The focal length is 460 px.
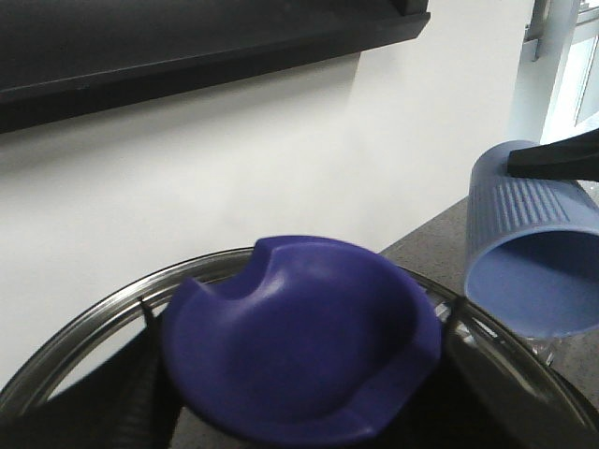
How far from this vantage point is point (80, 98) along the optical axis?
0.246 meters

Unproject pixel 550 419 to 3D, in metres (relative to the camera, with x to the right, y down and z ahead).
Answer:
(0.036, 0.031, 0.067)

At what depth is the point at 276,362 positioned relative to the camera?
0.309ft

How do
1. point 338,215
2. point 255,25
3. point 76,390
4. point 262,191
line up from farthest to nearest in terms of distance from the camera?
point 338,215 > point 262,191 > point 255,25 > point 76,390

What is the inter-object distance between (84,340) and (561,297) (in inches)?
10.05

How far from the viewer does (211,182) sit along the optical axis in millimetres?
404

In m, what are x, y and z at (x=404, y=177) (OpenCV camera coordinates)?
(0.142, -0.039, 0.628)

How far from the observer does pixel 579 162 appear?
0.833 ft

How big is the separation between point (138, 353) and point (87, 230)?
285 millimetres

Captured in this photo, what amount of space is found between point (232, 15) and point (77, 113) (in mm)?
118

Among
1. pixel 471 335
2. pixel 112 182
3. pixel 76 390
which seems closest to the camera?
pixel 76 390

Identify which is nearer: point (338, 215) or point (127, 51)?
point (127, 51)

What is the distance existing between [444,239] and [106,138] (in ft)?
1.648

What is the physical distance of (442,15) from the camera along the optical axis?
550mm

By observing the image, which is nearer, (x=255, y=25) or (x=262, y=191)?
(x=255, y=25)

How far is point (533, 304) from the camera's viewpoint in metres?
0.277

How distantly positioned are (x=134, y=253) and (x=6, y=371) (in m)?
0.119

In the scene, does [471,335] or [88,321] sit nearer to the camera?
[88,321]

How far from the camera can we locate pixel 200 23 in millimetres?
288

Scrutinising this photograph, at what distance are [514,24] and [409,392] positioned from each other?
730 mm

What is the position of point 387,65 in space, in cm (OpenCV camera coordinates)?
(9.8, -15.6, 51.6)

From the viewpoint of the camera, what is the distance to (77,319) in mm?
162

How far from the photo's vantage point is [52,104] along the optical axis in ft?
0.779
